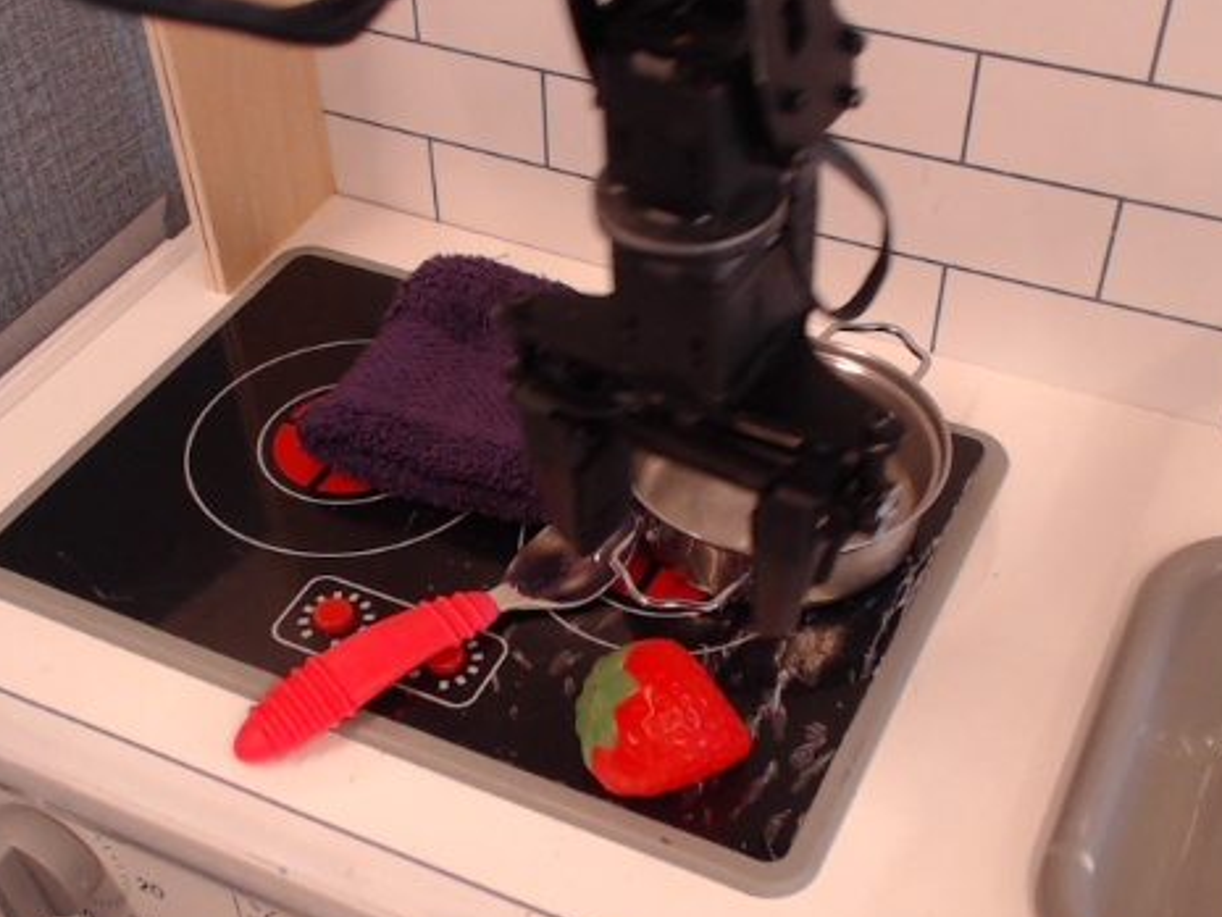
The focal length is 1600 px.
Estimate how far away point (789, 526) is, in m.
0.361
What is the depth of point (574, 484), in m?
0.396
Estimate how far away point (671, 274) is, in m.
0.335
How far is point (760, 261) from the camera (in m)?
0.343
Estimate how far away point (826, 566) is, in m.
0.398
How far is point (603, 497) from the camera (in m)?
0.414
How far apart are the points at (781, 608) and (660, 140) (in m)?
0.120
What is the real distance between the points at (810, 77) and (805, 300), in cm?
7.1
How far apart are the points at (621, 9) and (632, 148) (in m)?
0.029
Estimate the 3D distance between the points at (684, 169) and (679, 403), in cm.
5.8
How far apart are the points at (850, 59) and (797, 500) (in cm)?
9.4
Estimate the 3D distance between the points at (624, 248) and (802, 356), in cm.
5.8
